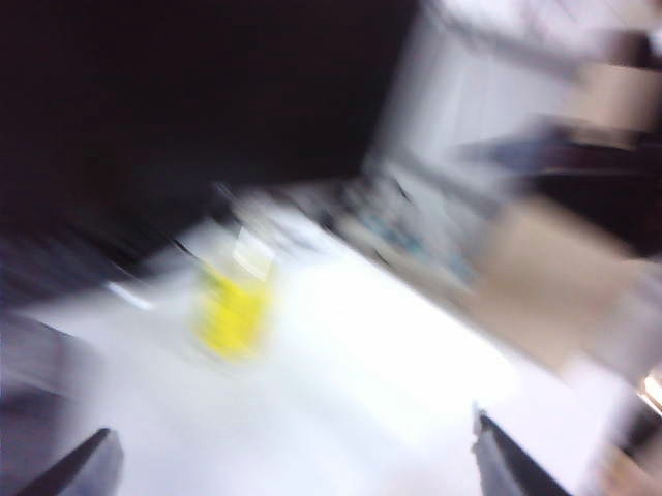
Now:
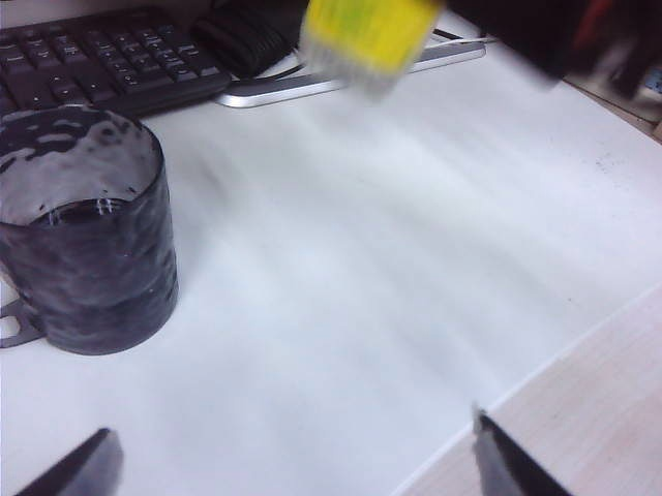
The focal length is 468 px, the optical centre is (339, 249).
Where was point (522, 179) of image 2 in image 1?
[353, 349]
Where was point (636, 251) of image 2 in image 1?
[432, 401]
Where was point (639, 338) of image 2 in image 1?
[432, 469]
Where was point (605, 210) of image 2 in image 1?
[411, 370]
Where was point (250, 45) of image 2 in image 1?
[142, 249]
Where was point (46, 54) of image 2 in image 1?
out of view
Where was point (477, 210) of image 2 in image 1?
[319, 375]
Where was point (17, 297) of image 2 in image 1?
out of view
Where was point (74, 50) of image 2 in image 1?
out of view
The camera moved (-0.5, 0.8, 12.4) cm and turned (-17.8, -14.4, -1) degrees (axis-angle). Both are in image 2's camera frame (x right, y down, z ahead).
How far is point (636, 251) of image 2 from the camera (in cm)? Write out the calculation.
In image 1: (432, 401)
Lens distortion: small
Without the rotation = (432, 401) rotated by (17.8, 14.4, 1) degrees = (554, 259)
Disparity in x = 554 - 636 = -82 px
Pixels from centre = 554 - 339 = 215 px
Depth = (focal length · move right - pixels from centre · move ahead) / disparity = (468 · (-0.5) - 215 · 12.4) / (-82) = (-234 - 2666) / (-82) = -2900 / (-82) = 35.4 cm
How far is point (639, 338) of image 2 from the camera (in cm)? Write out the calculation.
In image 1: (432, 469)
Lens distortion: small
Without the rotation = (432, 469) rotated by (17.8, 14.4, 1) degrees = (546, 322)
Disparity in x = 546 - 639 = -93 px
Pixels from centre = 546 - 339 = 207 px
Depth = (focal length · move right - pixels from centre · move ahead) / disparity = (468 · (-0.5) - 207 · 12.4) / (-93) = (-234 - 2566.8) / (-93) = -2800.8 / (-93) = 30.1 cm
